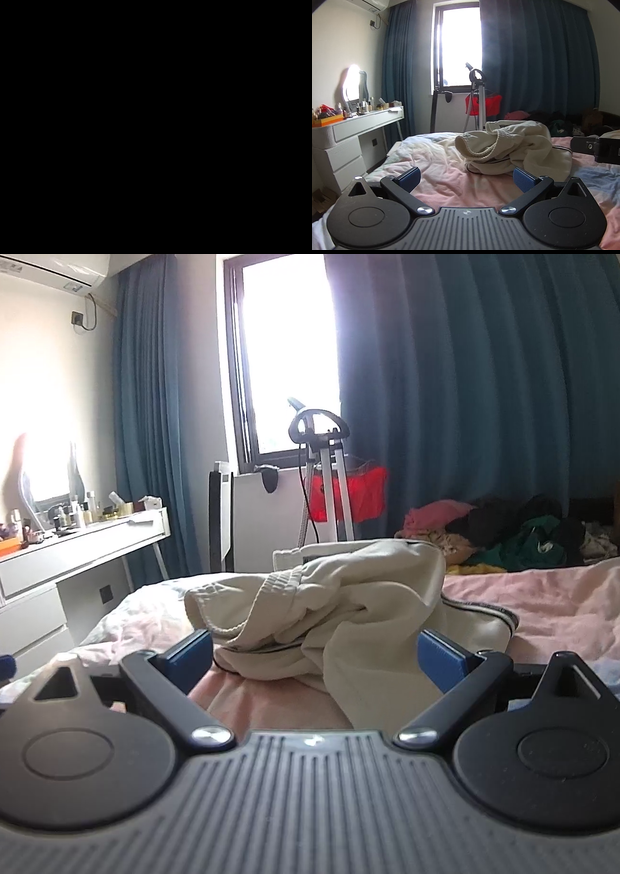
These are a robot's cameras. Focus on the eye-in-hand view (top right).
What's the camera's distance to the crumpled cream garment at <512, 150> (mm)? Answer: Approx. 436 mm.
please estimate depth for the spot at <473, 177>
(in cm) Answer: Approx. 41.9 cm.
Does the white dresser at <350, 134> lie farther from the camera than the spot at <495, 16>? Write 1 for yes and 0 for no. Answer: 0
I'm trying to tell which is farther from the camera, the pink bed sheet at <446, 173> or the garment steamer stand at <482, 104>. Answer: The garment steamer stand.
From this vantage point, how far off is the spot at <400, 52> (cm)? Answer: Approx. 163.4 cm.
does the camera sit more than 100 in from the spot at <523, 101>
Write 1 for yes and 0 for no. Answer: 0
